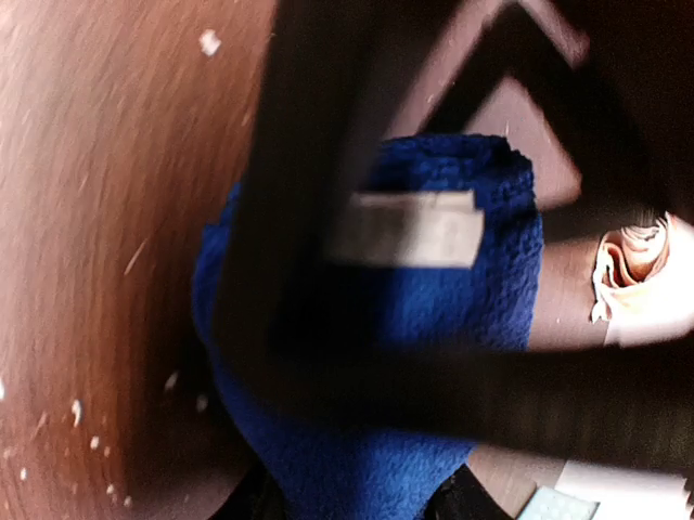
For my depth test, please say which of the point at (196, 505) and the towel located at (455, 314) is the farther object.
The point at (196, 505).
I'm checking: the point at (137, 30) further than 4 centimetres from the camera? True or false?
True.
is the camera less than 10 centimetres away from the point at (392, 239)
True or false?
True.
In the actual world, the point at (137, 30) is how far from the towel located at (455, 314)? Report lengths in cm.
7.8 centimetres.
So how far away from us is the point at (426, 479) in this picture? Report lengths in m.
0.060 metres.
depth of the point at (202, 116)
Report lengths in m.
0.067 metres.
